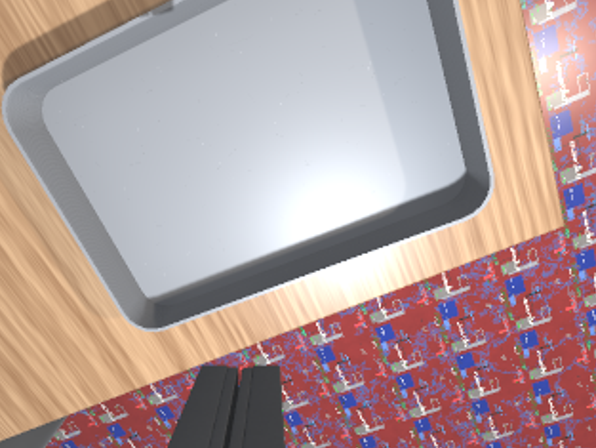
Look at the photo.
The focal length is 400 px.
The spot at <379, 14> lies at a distance from the tray at <265, 121> of about 10.0 centimetres.
In this photo, of the spot at <71, 389> and the tray at <265, 121>, the one closer to the camera is the tray at <265, 121>.
Seen from the camera, the spot at <174, 161> lies at a depth of 30.9 centimetres.
Depth comparison of the spot at <499, 338> and the spot at <288, 288>: the farther is the spot at <499, 338>.
The depth of the spot at <58, 290> exceeds that of the spot at <379, 14> by 4.9 centimetres.
The spot at <174, 161> lies at a distance from the spot at <395, 164> of about 16.6 centimetres.
The distance from the spot at <71, 389> to the spot at <499, 338> is 115.8 centimetres.
From where the picture was taken, the spot at <395, 164> is about 31.4 centimetres away.
